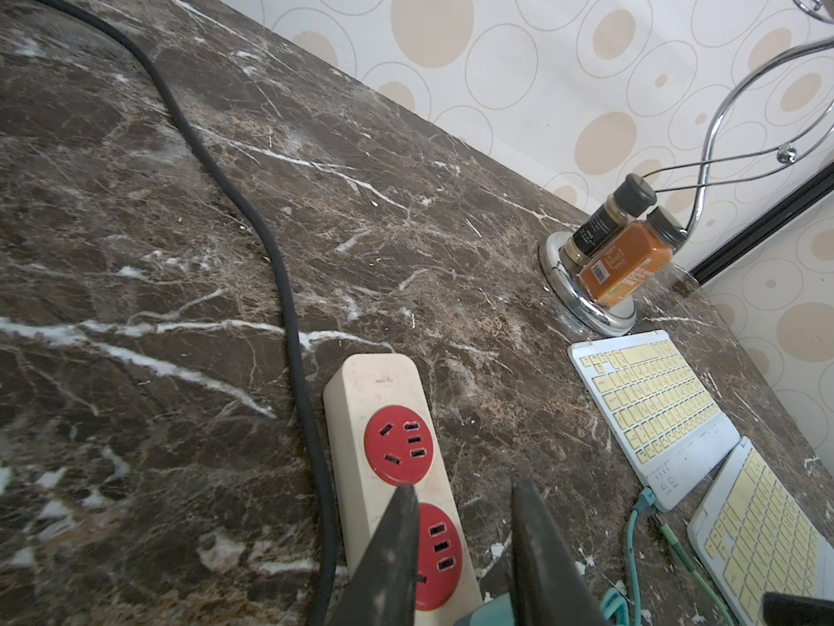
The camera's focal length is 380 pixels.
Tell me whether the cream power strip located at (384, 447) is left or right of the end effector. Left.
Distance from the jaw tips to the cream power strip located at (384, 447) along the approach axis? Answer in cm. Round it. 7 cm.
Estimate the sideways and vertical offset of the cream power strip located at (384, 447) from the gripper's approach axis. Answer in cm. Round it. Left by 4 cm; down by 6 cm.
